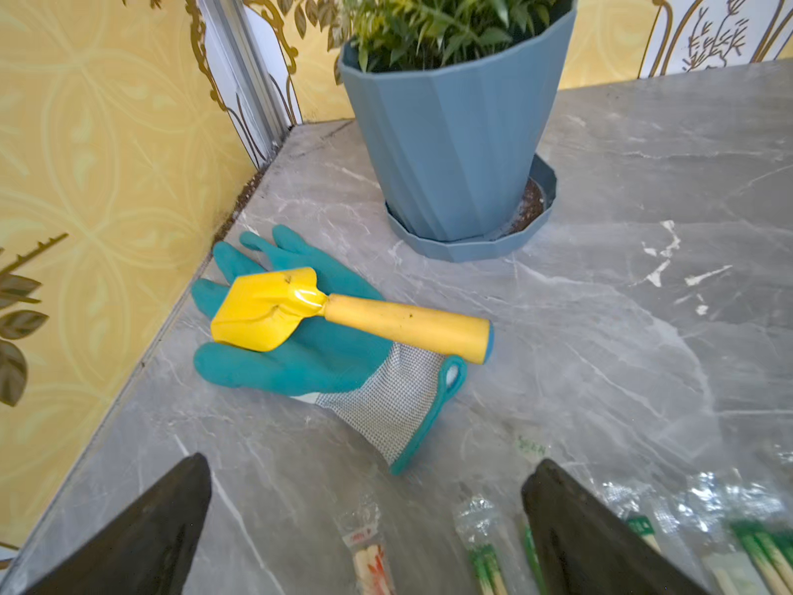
**Question:** In the direction the gripper is pointing, how far off is the glove? No need to be exact. Reply in plain English.
**Answer:** Around 9 cm forward.

**Question:** am i left of the glove
**Answer:** yes

